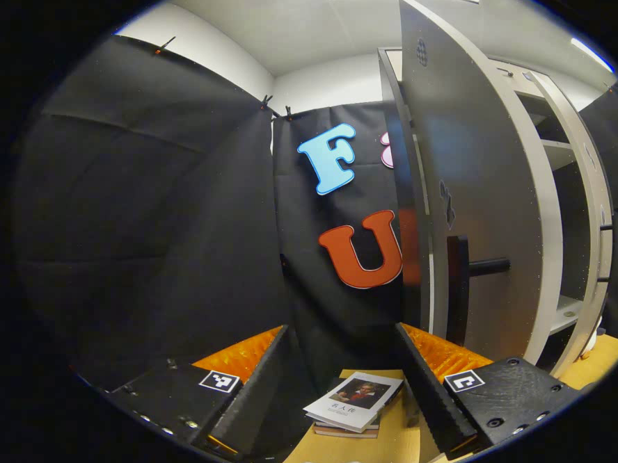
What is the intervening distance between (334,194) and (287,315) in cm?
61.8

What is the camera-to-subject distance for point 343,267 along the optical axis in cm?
95.5

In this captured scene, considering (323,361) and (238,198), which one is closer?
(238,198)

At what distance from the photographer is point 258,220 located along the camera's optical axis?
82.9cm

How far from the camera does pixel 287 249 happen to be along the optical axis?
3.181 feet

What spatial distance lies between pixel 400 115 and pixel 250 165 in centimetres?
61.6

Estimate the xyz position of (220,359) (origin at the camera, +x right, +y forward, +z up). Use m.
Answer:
(-0.051, 0.093, -0.075)

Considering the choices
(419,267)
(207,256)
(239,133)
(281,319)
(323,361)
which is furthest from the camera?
(323,361)

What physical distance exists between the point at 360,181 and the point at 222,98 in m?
0.667

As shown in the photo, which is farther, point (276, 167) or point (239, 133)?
point (276, 167)

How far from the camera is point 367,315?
937mm

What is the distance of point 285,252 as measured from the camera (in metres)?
0.971

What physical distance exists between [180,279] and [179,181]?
0.293 metres

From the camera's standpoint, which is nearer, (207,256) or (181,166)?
(181,166)

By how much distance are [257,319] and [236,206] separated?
0.453m

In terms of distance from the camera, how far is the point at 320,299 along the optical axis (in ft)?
3.215

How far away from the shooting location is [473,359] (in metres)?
0.071

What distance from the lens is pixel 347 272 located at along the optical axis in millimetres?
950

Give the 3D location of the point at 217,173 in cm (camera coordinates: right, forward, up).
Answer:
(-29.8, 65.6, 20.4)

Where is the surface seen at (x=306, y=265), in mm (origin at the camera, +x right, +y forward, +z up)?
(-13, 975, -166)

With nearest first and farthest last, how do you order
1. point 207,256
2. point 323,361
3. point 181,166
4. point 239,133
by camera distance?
point 181,166, point 207,256, point 239,133, point 323,361

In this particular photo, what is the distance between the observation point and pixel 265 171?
34.74 inches

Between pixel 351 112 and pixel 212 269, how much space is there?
35.86 inches
